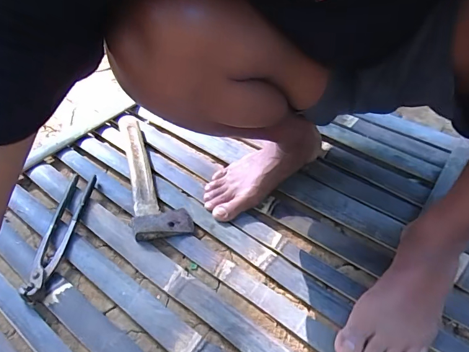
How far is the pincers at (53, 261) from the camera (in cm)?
54.6
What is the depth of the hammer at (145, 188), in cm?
62.2
